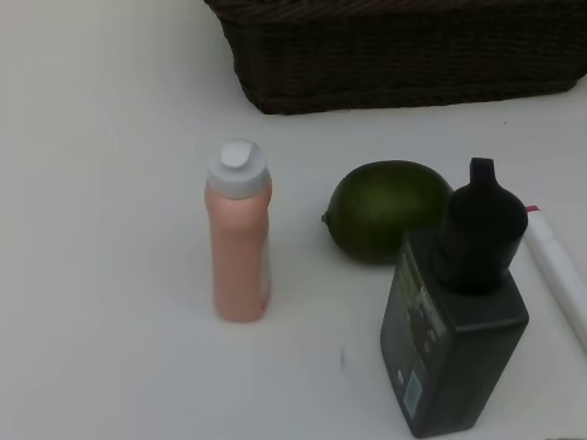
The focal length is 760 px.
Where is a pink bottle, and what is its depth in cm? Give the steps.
Location: (241, 235)
Edge pixels: (209, 231), (268, 231)
Size in the image = 268 - 209 = 59 px
True size: about 3.0 cm
Distance = focal length * true size / size in the image = 760 * 3.0 / 59 = 38.6 cm
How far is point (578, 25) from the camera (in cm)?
48.9
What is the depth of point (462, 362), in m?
0.33
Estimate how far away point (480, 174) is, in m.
0.30
